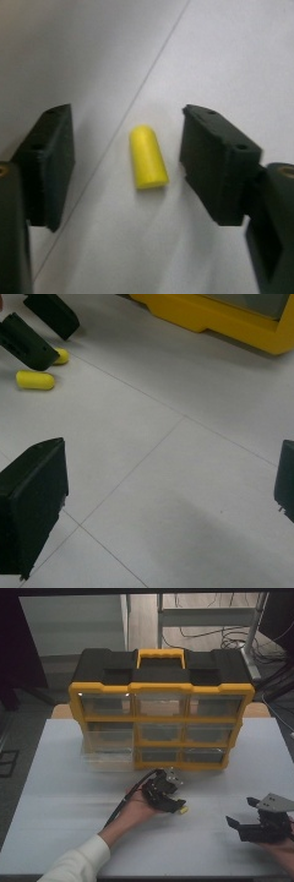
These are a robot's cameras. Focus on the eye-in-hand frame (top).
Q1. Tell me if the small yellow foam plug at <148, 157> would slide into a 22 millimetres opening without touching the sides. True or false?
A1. True

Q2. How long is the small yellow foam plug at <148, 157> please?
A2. 25 millimetres

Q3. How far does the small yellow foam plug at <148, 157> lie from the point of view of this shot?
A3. 99 millimetres

